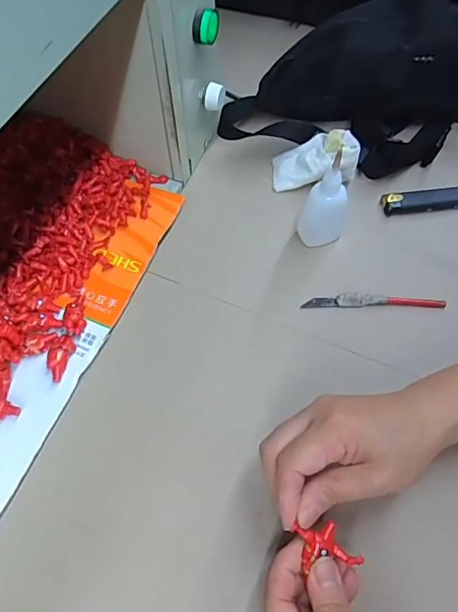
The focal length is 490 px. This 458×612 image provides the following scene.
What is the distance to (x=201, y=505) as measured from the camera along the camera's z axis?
1.211 feet

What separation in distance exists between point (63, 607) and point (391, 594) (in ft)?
0.716

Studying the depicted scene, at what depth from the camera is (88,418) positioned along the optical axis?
1.273 ft

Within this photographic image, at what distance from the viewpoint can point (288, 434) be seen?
1.026 ft

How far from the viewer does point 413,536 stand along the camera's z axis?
35.0 cm

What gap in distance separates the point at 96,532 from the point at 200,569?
0.079 m

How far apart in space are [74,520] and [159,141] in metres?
0.339

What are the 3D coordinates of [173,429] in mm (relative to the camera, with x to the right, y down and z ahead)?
(-45, 100, 396)

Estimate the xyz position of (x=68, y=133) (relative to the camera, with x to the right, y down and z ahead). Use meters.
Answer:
(-0.162, -0.174, 0.479)

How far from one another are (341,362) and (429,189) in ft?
0.711

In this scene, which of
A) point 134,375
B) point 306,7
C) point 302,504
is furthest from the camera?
point 306,7

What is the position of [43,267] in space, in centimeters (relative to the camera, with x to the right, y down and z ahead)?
(-16.8, -3.5, 43.3)

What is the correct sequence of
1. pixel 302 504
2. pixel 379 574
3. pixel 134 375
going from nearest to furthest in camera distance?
1. pixel 302 504
2. pixel 379 574
3. pixel 134 375

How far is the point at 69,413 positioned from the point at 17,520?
82 mm

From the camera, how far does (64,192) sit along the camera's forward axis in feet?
1.503

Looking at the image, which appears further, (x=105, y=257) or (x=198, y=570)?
(x=105, y=257)

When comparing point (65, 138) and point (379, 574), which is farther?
point (65, 138)

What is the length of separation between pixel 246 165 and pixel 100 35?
0.679ft

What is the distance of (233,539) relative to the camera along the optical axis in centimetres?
35.7

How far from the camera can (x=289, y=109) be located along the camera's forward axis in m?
0.545

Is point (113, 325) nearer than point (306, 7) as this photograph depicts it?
Yes

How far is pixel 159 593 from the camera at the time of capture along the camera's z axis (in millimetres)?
336

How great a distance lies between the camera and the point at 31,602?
0.322m
